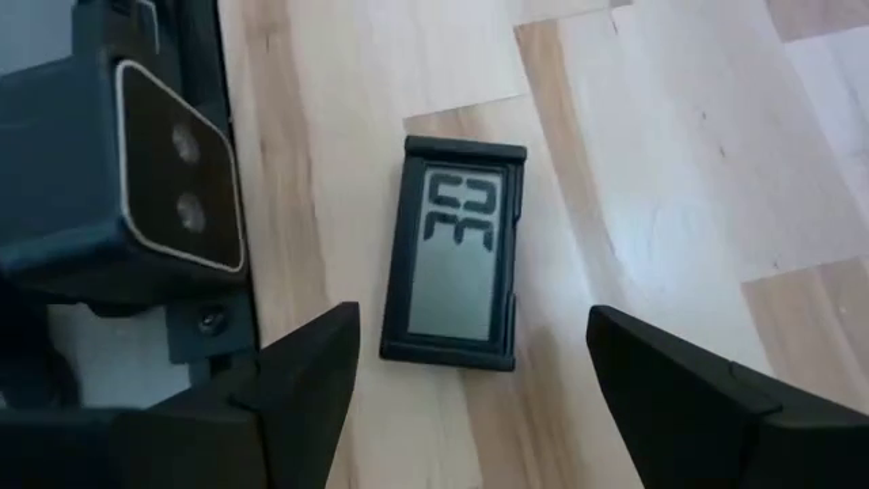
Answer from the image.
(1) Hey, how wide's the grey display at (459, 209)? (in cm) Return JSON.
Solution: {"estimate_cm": 2.2}
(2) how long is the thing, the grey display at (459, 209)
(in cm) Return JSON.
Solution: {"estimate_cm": 4.7}
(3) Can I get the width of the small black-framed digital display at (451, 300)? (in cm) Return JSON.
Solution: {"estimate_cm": 3.4}
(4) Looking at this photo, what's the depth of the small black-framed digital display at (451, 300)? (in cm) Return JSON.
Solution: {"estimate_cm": 12.0}
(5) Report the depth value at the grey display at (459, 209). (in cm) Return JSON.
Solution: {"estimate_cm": 12.5}
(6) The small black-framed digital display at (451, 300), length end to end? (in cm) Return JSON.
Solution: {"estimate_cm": 6.2}
